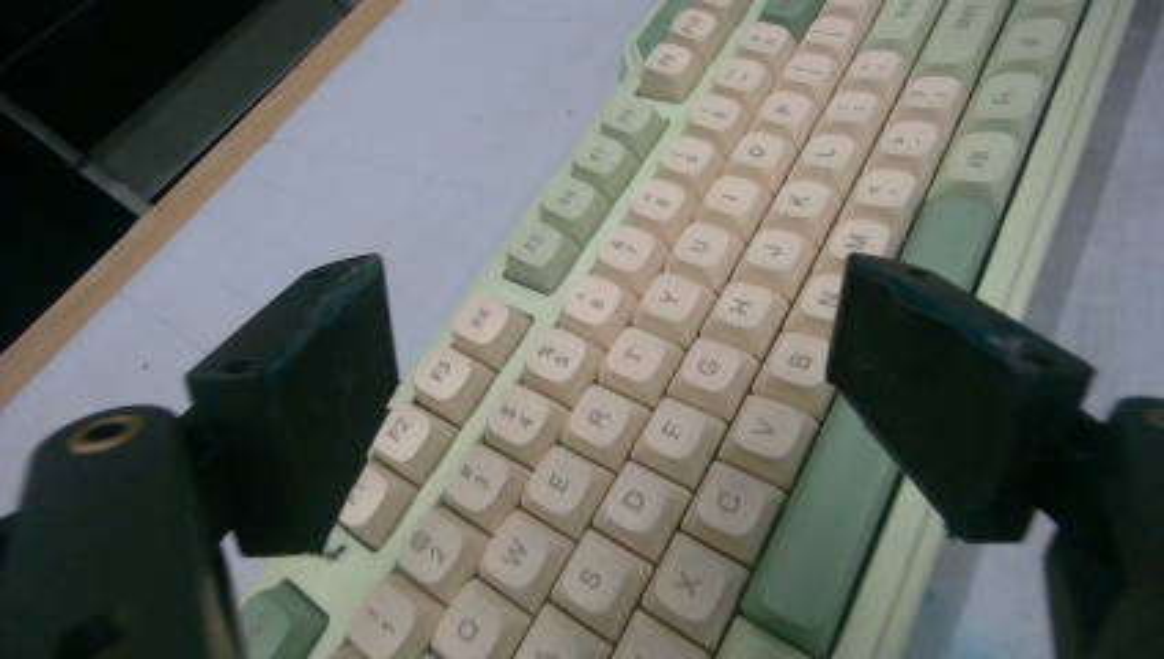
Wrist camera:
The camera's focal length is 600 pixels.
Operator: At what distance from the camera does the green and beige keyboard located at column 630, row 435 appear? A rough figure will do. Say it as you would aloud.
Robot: Fifteen centimetres.
